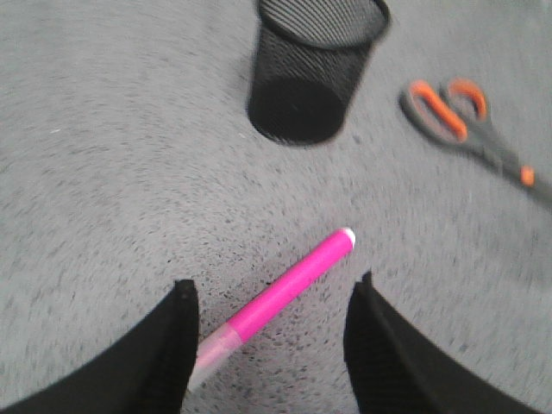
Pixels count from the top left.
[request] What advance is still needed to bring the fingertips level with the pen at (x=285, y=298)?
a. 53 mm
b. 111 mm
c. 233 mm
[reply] b.
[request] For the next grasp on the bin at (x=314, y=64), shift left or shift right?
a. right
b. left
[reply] a.
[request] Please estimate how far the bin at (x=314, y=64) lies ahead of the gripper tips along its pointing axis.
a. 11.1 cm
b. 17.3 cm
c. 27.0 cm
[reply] b.
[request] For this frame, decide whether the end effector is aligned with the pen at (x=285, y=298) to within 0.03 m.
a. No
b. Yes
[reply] a.
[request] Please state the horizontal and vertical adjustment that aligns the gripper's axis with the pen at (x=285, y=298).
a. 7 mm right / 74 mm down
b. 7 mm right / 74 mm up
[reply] a.
